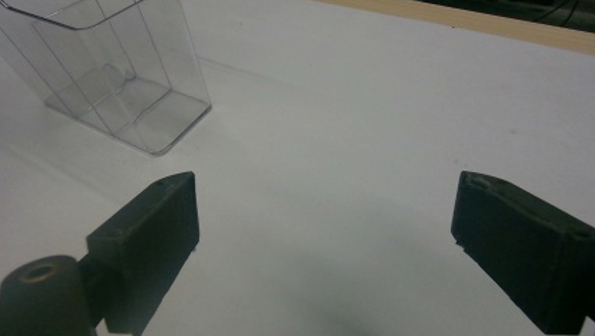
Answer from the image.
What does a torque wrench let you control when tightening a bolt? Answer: The amount of torque applied
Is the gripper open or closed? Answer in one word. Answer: Open
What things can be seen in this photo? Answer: A clear plastic container and two dark gripper fingers are seen over a white surface with a wooden edge.
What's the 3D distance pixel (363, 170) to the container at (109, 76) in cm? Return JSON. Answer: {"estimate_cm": 15}
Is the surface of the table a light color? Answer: Yes, the table surface is white or pale grey.
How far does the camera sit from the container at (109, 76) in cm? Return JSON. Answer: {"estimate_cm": 15}
